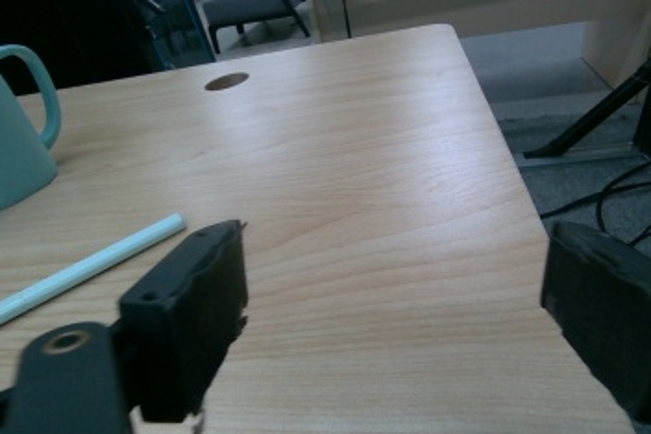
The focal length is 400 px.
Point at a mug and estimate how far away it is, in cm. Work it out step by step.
Position in the image: (12, 163)
Edges: (15, 47), (15, 202)
Size in pixels = 202 - 47 = 155 px
True size ~ 11.8 cm
Distance from the camera = focal length * true size / size in pixels = 400 * 11.8 / 155 = 30.5 cm
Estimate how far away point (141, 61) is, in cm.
145.8
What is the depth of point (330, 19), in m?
1.447
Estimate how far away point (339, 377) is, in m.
0.143
